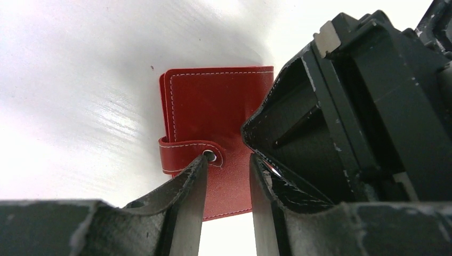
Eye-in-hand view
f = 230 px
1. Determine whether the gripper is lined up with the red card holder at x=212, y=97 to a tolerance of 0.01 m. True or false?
false
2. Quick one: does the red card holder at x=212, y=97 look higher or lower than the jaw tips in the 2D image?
In the 2D image, the red card holder at x=212, y=97 appears higher than the jaw tips.
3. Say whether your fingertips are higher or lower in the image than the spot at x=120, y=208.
The fingertips are higher in the image.
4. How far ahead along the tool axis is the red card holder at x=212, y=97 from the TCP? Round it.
Roughly 2 cm ahead of the tips.
